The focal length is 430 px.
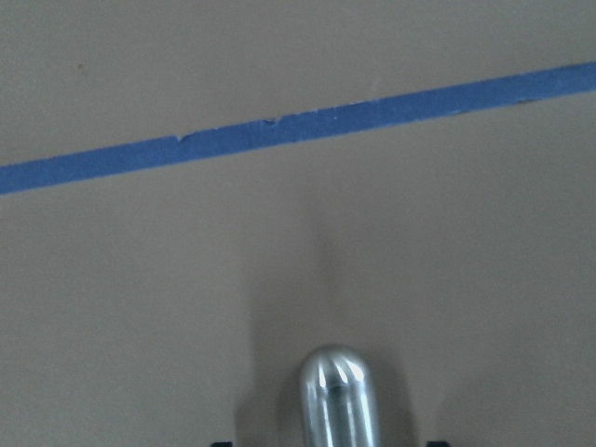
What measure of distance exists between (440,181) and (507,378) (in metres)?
0.074

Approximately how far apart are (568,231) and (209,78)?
0.135 m

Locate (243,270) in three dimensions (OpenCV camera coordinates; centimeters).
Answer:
(-1.9, 1.6, 15.2)

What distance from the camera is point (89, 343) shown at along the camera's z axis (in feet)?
0.504

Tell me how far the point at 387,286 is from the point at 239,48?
0.097 m

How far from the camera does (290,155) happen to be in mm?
150

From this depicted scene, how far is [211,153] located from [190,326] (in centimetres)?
6.1

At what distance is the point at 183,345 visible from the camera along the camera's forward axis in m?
0.153

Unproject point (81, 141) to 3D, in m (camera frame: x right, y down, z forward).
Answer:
(-0.076, -0.030, 0.151)

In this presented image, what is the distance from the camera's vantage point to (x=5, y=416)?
0.155 m

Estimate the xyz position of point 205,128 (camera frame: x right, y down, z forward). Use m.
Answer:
(-0.032, -0.034, 0.150)

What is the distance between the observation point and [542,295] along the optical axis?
0.497 ft

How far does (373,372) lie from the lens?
6.02 inches

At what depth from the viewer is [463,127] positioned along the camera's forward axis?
5.88 inches

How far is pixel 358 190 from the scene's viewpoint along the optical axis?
151 millimetres

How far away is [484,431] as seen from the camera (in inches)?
6.04

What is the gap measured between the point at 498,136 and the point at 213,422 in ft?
0.465

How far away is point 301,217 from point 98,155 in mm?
74
